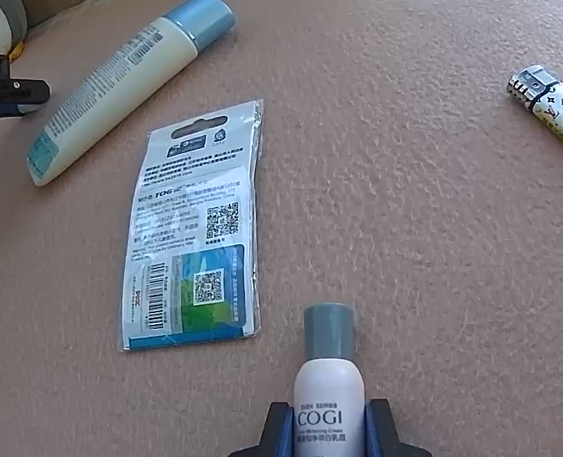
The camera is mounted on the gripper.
Is the distance from the camera to point (500,358) greater than the distance to point (24,0)? Yes or no?
No.

what is distance of the white COGI bottle at pixel (330,449) to the camera
I need it in cm. Write numbers in words.
Ten centimetres.

depth of point (323,72)
I need it in cm. Write numbers in words.
Twenty centimetres.

Please tell me whether point (398,445) or point (440,90) is farther from the camera.
Point (440,90).

